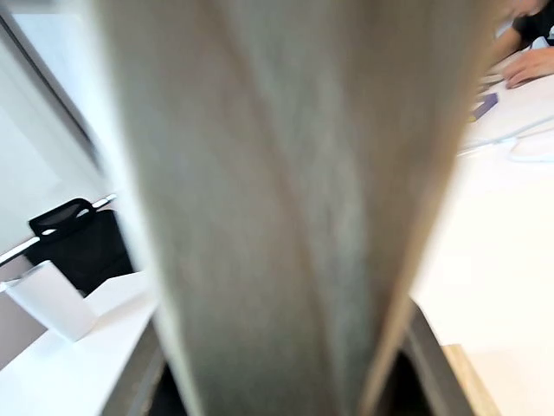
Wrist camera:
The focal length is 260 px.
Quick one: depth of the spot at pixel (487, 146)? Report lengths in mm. 454 mm, roughly.
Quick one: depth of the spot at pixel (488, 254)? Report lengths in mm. 267 mm, roughly.
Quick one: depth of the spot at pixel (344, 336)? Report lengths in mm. 55 mm, roughly.
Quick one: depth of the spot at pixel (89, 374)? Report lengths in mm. 426 mm, roughly.
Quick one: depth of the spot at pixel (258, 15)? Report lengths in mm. 39 mm, roughly.
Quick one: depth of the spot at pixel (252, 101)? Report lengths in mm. 43 mm, roughly.
